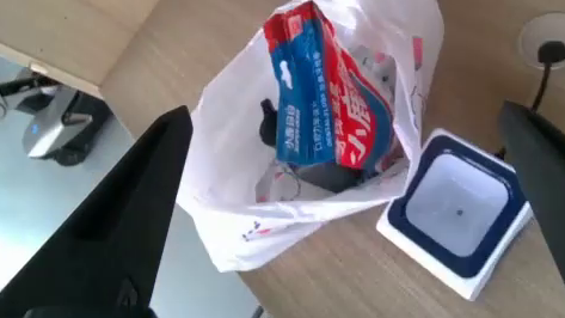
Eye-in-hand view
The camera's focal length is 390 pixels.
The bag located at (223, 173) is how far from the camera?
18.6 inches
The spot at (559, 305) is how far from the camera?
11.6 inches
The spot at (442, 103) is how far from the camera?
15.4 inches
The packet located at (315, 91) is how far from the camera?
12.5 inches
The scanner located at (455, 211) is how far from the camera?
12.8 inches
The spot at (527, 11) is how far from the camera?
14.5 inches
